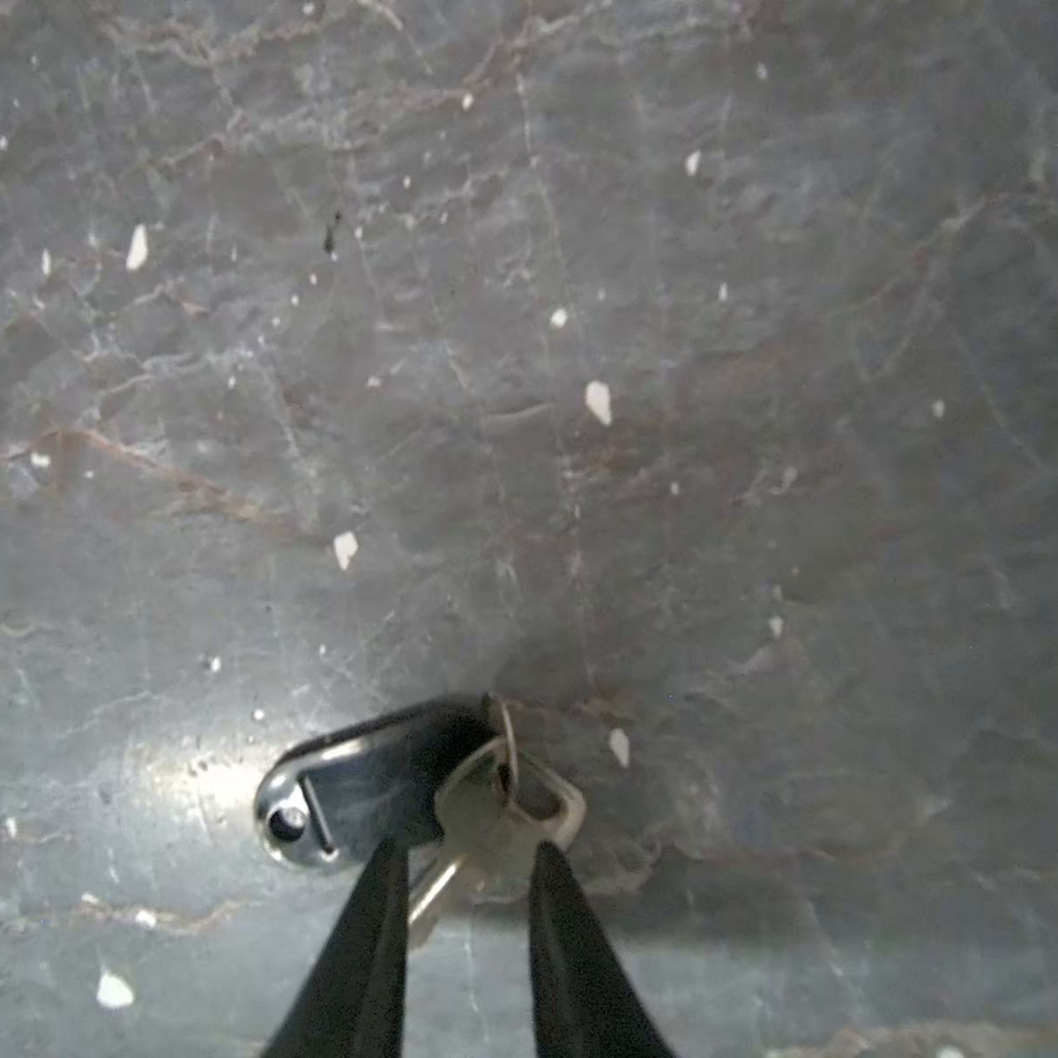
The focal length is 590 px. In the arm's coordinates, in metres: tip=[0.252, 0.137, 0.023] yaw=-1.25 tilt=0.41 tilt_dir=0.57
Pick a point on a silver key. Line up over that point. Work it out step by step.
Silver key: pixel (489, 843)
Where the gripper would land: (467, 829)
Gap right in the image ≈ 0.003 m
Gap up in the image ≈ -0.002 m
Image right, in the arm's axes = (cos(yaw), sin(yaw)) = (cos(-1.25), sin(-1.25)) = (0.315, -0.949)
Image up, in the arm's axes = (-sin(yaw), cos(yaw)) = (0.949, 0.315)
Move = gap right × image right + gap up × image up = 0.003 × (0.315, -0.949) + (-0.002) × (0.949, 0.315) = (-0.001, -0.003) m
New position = tip + move = (0.252, 0.137) + (-0.001, -0.003) = (0.251, 0.134) m
Distance to move = √((-0.001)² + (-0.003)²) = 0.003 m
Already lined up (within 0.02 m)? 0.003 < 0.02, so yes
